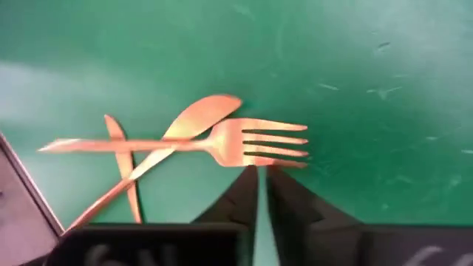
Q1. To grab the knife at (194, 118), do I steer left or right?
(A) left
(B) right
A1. (A)

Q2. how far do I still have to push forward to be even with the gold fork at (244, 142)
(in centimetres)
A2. 1.2 centimetres

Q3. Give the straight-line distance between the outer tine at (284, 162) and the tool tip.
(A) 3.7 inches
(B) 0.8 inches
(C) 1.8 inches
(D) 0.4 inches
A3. (D)

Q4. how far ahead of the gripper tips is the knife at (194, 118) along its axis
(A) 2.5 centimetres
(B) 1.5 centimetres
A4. (A)

